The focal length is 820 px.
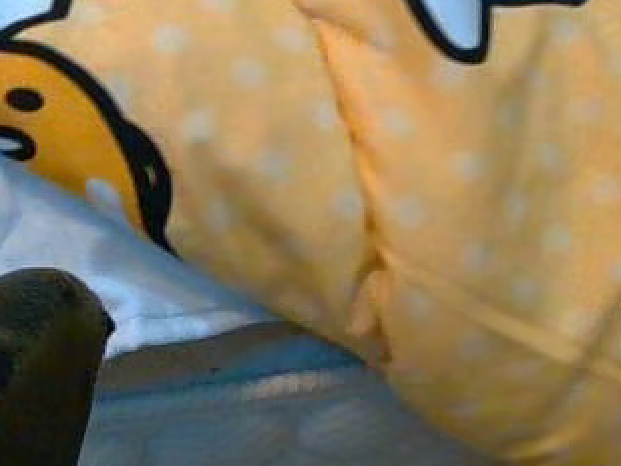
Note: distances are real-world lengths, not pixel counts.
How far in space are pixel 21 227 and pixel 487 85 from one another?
0.17 m

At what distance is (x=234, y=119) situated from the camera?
26.2cm

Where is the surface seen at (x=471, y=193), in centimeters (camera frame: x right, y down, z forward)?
(5.4, -1.3, 27.5)

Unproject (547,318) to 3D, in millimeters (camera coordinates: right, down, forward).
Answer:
(84, 31, 290)

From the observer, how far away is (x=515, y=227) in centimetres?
28.4

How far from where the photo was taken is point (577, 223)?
11.62 inches

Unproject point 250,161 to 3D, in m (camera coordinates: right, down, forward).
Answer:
(-0.019, -0.023, 0.261)

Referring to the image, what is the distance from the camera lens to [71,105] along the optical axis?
0.25 meters

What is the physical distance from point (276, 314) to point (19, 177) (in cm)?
10.2

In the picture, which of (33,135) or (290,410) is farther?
(290,410)

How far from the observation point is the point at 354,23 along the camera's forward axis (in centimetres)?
28.5

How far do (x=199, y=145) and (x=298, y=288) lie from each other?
0.06 meters

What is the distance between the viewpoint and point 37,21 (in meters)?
0.26

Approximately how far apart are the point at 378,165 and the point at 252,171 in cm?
4.2

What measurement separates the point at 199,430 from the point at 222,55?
15.9 cm

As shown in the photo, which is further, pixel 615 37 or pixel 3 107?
pixel 615 37

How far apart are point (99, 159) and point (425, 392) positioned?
0.14 m

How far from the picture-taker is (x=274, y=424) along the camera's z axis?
350 millimetres

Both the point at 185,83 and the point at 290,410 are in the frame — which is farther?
the point at 290,410

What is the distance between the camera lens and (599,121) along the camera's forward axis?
0.998 ft

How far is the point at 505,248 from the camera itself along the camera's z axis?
281mm
